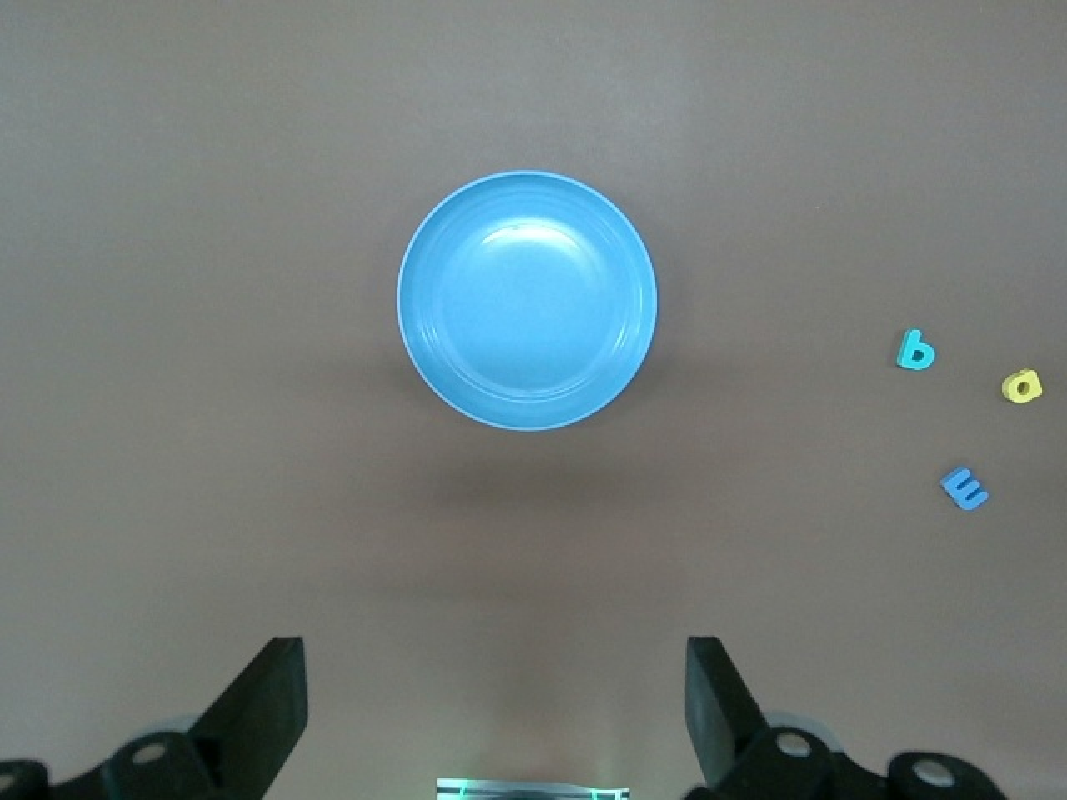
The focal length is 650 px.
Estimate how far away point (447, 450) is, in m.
0.549
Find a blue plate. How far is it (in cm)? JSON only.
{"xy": [527, 284], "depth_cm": 50.5}
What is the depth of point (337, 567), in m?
0.580
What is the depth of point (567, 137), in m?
0.481
